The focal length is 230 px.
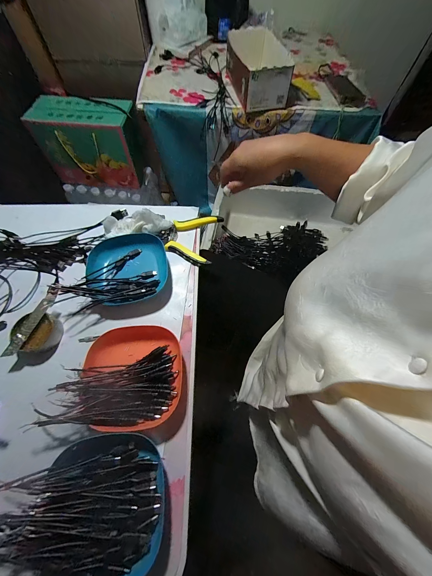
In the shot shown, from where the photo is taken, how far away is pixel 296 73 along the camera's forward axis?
2.446 feet

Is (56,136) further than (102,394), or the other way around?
(56,136)

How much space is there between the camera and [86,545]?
0.248 m

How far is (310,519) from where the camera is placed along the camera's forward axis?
251 millimetres

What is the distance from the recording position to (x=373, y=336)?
178 mm

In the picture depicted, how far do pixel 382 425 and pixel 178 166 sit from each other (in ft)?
2.949

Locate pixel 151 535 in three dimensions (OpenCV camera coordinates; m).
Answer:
(-0.073, 0.277, 0.256)

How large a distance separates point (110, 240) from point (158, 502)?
40.0 cm

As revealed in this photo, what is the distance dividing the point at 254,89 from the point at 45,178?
818mm

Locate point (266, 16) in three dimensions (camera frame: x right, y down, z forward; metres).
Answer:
(0.156, -0.846, 0.713)

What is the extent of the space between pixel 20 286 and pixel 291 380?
0.482m

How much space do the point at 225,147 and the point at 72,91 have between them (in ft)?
2.077

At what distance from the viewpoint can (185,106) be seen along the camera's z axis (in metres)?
0.647

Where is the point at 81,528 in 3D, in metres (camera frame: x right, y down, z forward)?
(-0.149, 0.267, 0.254)

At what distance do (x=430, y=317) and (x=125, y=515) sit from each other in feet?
1.191

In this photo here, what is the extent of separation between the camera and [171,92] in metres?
0.685

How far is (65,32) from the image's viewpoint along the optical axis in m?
0.707

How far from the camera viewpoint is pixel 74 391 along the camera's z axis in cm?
30.9

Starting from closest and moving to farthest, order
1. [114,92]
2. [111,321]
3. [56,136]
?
[111,321] < [56,136] < [114,92]

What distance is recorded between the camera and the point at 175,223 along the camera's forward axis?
47.2cm

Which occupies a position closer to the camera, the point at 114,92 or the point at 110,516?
the point at 110,516

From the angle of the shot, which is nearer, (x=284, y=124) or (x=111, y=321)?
(x=111, y=321)

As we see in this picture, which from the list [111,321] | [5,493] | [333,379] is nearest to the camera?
[333,379]
